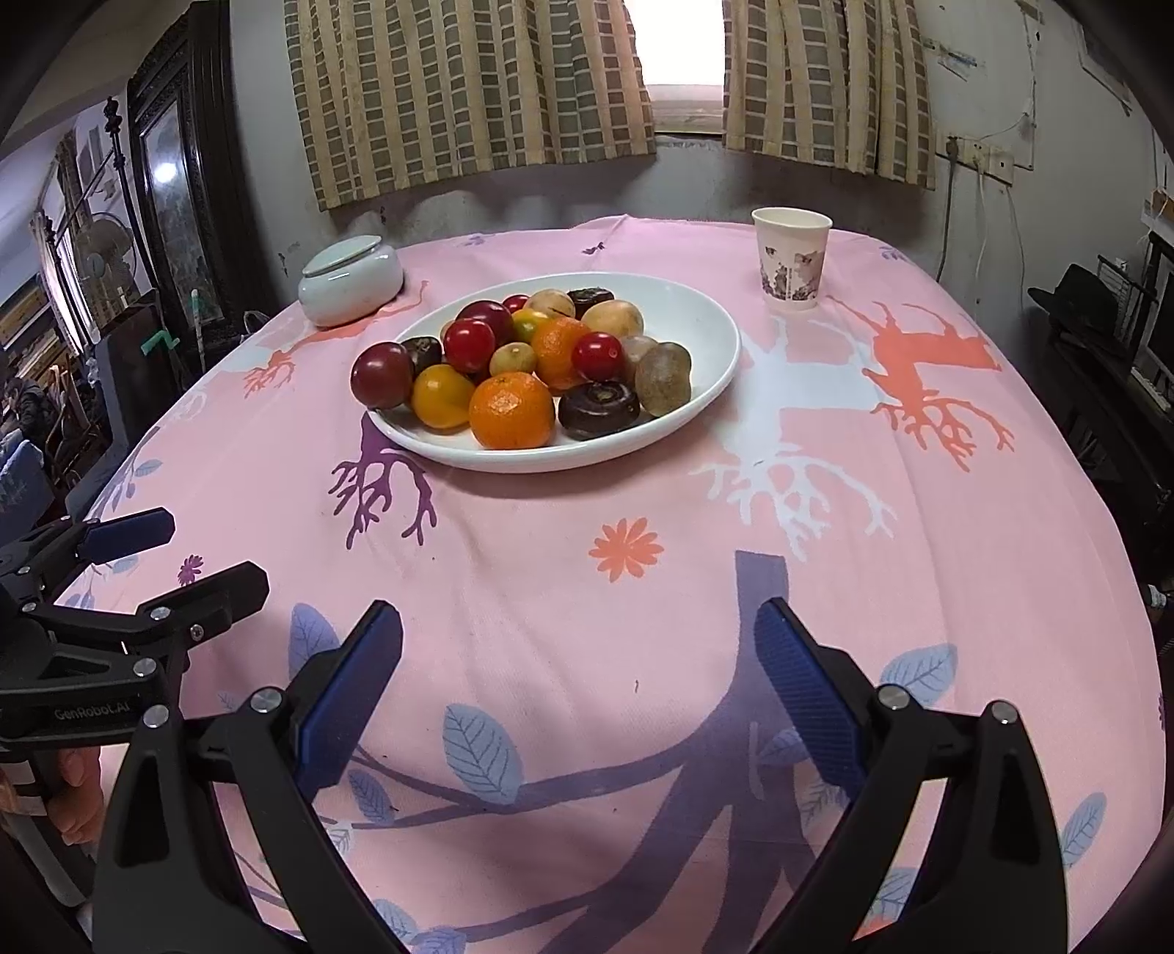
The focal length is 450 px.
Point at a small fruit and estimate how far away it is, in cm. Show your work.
Pixel: (511, 409)
Endpoints: (469, 410), (554, 410)
Apparent span = 554 − 469 = 85 px
Real span ≈ 4.5 cm
Depth = focal length × real span / apparent span = 450 × 4.5 / 85 = 23.8 cm
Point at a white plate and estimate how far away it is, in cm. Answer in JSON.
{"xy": [682, 316], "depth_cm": 32.3}
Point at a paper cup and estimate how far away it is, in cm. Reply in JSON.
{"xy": [792, 236], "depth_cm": 29.7}
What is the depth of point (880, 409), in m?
0.236
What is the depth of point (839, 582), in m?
0.171
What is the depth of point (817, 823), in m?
0.104
